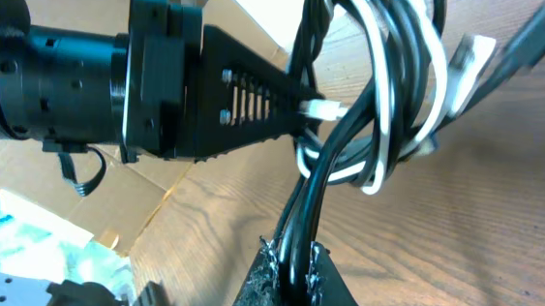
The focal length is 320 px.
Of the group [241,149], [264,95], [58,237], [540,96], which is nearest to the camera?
[264,95]

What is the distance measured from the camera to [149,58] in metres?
0.124

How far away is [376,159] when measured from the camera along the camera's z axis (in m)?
0.128

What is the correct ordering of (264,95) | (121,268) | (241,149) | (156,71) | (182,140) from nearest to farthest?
(156,71) → (182,140) → (264,95) → (241,149) → (121,268)

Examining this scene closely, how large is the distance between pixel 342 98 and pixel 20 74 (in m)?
0.430

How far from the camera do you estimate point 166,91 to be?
0.126 meters

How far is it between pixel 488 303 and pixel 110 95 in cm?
24.1

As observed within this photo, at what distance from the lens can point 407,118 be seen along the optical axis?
120mm

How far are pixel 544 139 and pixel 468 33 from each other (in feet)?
0.645

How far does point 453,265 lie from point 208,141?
0.191 m

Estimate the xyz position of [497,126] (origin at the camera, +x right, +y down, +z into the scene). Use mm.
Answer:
(191, -23, 258)

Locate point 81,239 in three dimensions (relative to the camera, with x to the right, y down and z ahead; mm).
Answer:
(-514, 234, 854)

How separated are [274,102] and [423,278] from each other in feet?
0.564

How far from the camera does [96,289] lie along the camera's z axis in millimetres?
365

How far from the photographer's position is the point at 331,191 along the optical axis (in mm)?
374

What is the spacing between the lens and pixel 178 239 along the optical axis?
2.143 feet

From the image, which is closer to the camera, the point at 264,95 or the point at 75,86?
the point at 75,86

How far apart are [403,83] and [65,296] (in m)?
0.391

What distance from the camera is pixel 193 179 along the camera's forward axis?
2.793ft

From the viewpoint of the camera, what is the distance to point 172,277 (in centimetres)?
56.2

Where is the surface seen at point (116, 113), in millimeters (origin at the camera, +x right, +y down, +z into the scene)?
(-71, -18, 145)

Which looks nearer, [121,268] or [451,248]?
[451,248]

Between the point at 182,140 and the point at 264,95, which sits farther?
the point at 264,95
